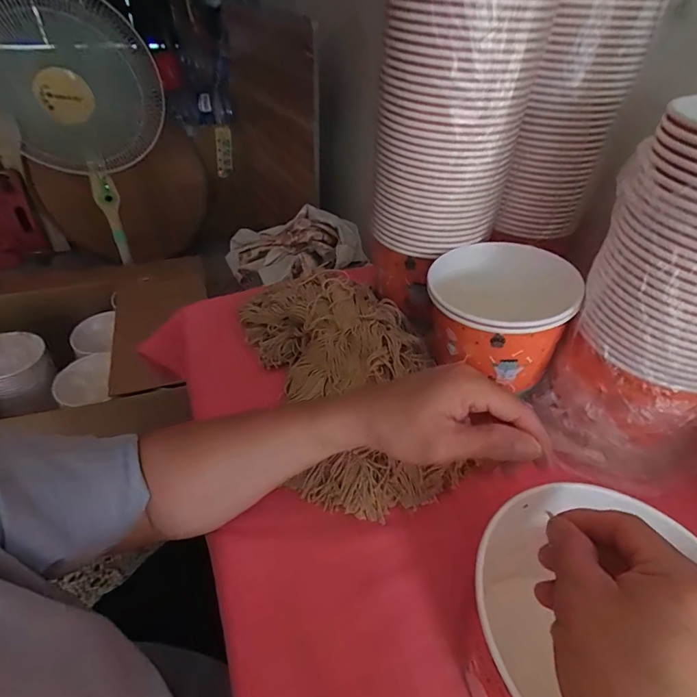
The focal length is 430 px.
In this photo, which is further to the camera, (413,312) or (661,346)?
(413,312)

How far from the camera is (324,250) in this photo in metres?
1.125

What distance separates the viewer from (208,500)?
14.92 inches

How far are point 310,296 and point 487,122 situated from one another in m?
0.275

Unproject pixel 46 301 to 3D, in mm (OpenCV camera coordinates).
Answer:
(-775, -120, 1097)

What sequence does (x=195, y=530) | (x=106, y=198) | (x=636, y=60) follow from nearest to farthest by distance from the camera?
(x=195, y=530), (x=636, y=60), (x=106, y=198)

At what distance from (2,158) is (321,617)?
6.134 ft

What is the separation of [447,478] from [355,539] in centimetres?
11.5

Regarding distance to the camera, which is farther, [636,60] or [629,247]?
[636,60]

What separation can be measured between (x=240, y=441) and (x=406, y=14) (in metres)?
0.422

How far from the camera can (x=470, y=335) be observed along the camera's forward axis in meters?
0.451

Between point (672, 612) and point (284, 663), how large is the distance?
293 millimetres

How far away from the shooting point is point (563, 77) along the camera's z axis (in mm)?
454

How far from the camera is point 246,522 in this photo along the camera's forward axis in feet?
1.364

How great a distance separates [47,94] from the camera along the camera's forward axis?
91.9cm

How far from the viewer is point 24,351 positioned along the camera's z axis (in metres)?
0.919

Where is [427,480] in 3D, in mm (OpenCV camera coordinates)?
(79, 133, 429)

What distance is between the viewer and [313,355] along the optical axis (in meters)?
0.519

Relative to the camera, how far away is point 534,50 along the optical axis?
1.329ft

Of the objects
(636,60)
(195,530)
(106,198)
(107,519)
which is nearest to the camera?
(107,519)

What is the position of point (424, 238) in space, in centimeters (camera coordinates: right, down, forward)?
(9.5, -13.7, 53.4)

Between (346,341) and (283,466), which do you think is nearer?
(283,466)

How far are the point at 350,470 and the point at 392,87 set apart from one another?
380 millimetres
